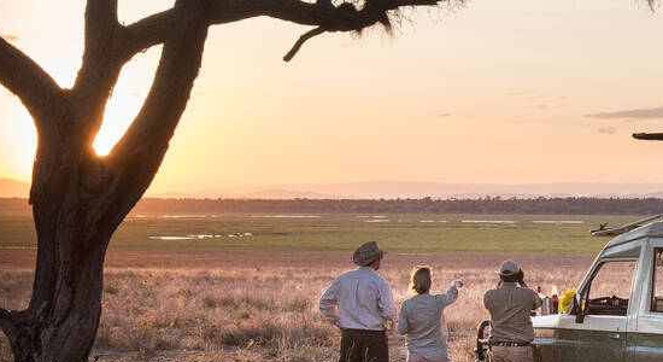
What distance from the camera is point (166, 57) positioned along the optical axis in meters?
14.4

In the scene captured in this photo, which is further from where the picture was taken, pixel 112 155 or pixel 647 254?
pixel 112 155

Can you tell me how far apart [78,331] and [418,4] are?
583cm

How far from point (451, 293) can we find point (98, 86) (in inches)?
208

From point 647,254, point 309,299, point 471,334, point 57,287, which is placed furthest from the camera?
point 309,299

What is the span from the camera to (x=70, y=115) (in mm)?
14519

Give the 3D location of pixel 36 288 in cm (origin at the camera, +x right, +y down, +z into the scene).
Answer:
(-339, 124, 1462)

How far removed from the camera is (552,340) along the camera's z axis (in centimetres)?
1277

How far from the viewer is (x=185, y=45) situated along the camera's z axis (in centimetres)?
1439

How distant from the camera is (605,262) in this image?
1238 cm

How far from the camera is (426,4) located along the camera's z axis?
51.7ft

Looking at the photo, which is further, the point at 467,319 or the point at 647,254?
the point at 467,319

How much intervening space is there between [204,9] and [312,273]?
1704 inches

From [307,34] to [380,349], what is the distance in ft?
16.4

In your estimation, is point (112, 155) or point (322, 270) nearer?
point (112, 155)

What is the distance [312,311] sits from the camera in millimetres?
30829

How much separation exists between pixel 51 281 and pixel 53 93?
86.3 inches

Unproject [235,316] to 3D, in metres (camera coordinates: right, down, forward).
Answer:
(-2.25, 3.22, 29.56)

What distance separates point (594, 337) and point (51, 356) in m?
6.17

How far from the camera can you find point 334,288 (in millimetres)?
12802

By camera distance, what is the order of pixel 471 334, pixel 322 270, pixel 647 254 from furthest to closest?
pixel 322 270 → pixel 471 334 → pixel 647 254

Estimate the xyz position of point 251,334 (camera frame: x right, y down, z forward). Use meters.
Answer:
(-1.64, 3.19, 25.82)

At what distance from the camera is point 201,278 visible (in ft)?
171
